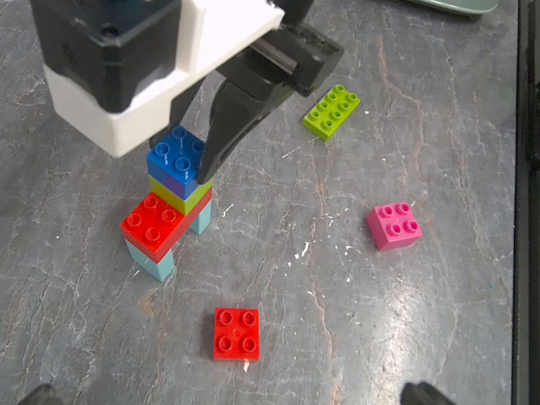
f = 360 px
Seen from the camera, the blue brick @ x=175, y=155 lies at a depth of 220 millimeters.
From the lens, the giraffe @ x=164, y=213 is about 241 millimeters away.
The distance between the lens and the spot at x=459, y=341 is 305 millimeters.
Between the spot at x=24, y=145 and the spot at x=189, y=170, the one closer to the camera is the spot at x=189, y=170.
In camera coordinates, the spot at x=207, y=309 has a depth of 277 millimeters.
